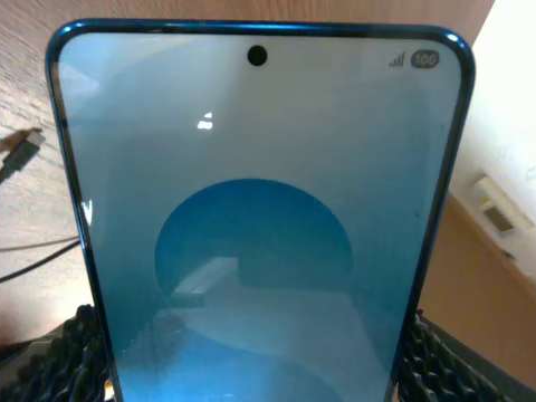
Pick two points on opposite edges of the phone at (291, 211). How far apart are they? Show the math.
Physical size ≈ 7.9 cm
Edges: (75, 210), (440, 212)
Size in pixels = √((440 - 75)² + (212 - 210)²) = 365 px
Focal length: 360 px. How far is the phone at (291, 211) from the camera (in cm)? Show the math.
Depth = focal length × physical size / size in pixels = 360 × 7.9 / 365 = 7.8 cm
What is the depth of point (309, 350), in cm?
9.1
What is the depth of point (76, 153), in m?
0.073
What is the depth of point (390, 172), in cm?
7.5
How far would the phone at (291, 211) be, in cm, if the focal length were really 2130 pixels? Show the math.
Depth = focal length × physical size / size in pixels = 2130 × 7.9 / 365 = 46.1 cm
